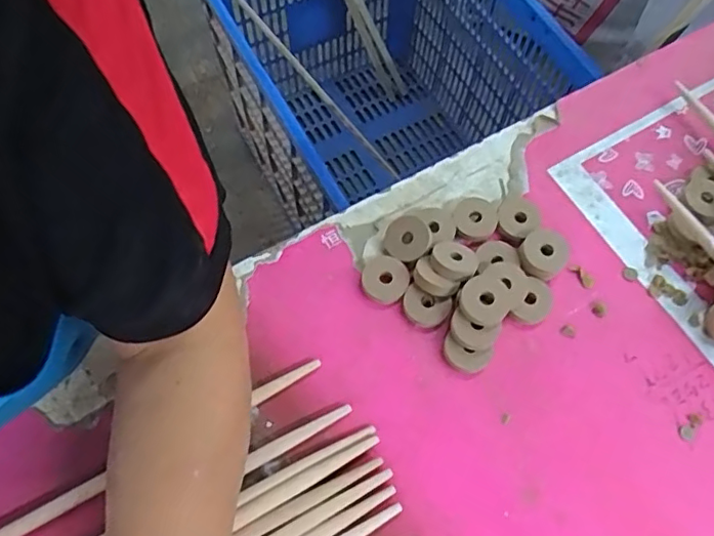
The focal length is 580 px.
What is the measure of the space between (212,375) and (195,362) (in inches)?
0.53

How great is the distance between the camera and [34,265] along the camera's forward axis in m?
0.248

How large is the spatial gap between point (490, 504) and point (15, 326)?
11.62 inches

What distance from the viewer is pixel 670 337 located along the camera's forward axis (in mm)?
418

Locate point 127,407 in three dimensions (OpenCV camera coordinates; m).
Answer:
(-0.130, 0.079, 0.329)

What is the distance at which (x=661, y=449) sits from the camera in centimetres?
38.8

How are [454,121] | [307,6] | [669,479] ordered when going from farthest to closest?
[454,121]
[307,6]
[669,479]

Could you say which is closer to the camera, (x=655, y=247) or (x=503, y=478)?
(x=503, y=478)

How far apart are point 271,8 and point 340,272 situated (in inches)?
33.54

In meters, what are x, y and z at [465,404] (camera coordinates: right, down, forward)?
(0.076, 0.096, 0.401)

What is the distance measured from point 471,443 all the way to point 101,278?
25.7cm

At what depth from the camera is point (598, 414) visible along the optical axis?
0.398m

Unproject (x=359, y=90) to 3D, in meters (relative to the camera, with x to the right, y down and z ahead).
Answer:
(0.005, -0.409, 1.330)

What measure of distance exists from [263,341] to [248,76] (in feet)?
2.183

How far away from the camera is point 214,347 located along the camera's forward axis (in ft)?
1.096

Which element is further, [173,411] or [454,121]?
[454,121]

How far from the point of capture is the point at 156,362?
0.329m

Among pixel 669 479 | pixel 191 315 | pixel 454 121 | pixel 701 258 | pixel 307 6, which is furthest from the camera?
pixel 454 121

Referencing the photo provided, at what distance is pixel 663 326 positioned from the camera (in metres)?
0.422

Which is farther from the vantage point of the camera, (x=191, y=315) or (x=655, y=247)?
(x=655, y=247)

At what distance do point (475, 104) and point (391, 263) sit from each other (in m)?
0.846

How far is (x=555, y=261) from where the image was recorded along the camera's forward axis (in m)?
0.426

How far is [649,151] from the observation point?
0.487 metres
